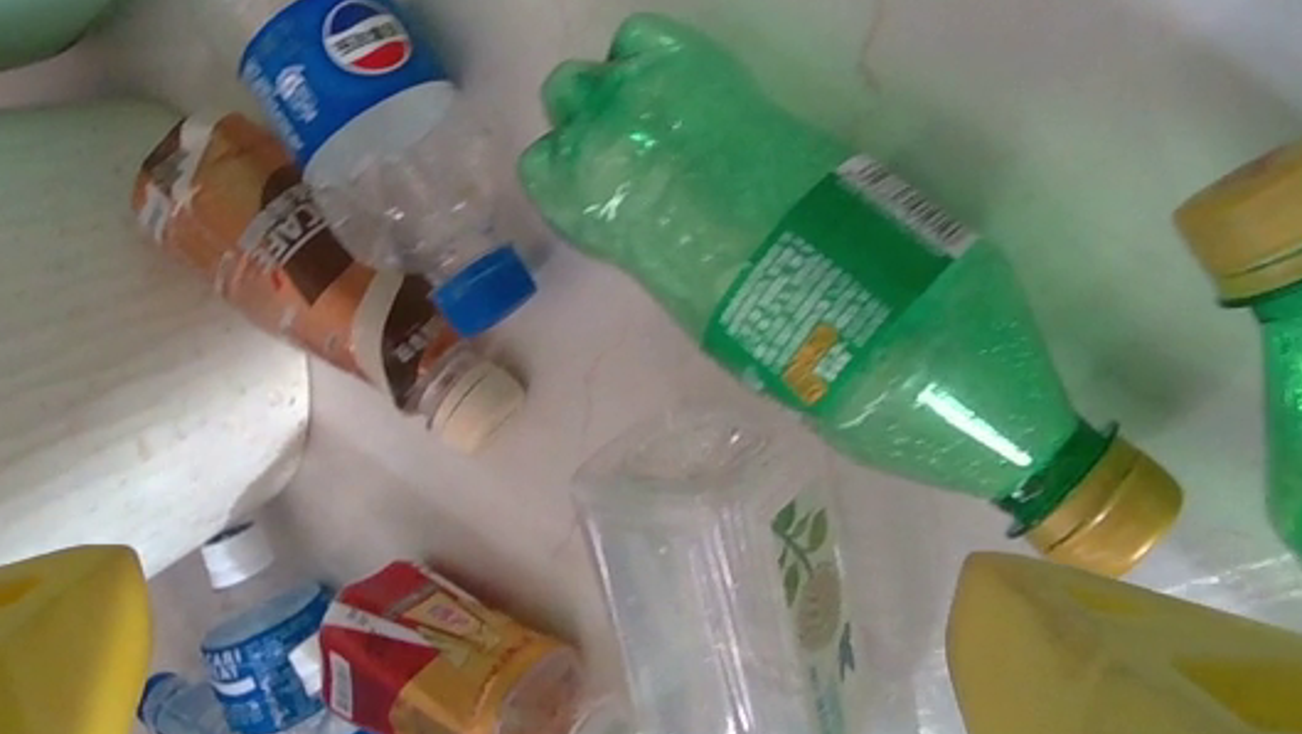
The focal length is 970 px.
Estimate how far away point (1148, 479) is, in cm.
18.9
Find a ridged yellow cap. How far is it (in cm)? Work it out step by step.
Location: (1256, 225)
Opposite edges: (1247, 165), (1293, 282)
Apparent span = sqrt((1293 - 1247)^2 + (282 - 165)^2) = 126 px
Physical span: about 2.0 cm
Distance = focal length * physical span / apparent span = 970 * 2.0 / 126 = 15.4 cm
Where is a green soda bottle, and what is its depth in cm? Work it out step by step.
Location: (813, 272)
Opposite edges: (548, 79), (1162, 528)
Apparent span = sqrt((1162 - 548)^2 + (528 - 79)^2) = 761 px
Physical span: about 15.8 cm
Distance = focal length * physical span / apparent span = 970 * 15.8 / 761 = 20.1 cm
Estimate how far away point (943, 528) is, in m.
0.257
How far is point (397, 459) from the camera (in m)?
0.411
